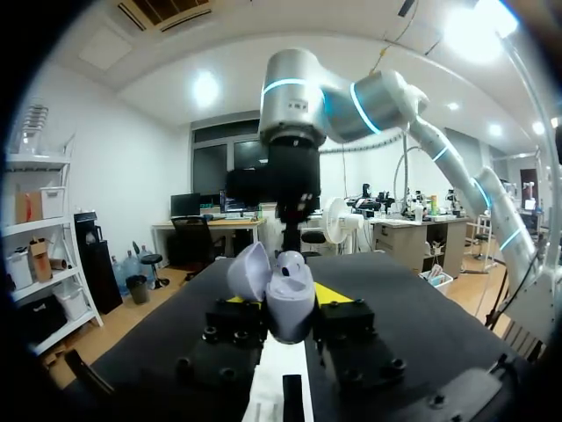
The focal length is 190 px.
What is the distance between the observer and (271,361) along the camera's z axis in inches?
7.87

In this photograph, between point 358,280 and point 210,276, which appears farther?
point 210,276

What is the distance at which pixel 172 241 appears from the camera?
2.569 meters

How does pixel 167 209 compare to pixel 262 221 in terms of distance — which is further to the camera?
pixel 167 209

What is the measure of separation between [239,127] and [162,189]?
170.9cm

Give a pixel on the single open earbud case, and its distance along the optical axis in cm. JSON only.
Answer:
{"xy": [290, 307], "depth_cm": 9.2}

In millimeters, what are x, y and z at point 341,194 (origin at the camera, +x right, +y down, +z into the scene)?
(834, -326, 2888)

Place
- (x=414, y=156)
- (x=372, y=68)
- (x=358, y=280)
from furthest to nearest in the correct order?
(x=414, y=156)
(x=372, y=68)
(x=358, y=280)

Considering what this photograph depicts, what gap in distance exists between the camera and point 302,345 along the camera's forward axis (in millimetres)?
234

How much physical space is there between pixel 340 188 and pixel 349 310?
115.73 inches

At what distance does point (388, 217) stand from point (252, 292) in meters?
1.914

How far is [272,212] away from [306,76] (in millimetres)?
2623

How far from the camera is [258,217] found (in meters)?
2.601

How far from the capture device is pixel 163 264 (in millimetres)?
2405

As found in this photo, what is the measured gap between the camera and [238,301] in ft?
0.318

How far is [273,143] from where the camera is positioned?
0.221m

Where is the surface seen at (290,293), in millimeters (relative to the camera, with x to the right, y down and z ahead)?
(0, 44, 98)

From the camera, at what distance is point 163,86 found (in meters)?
1.504
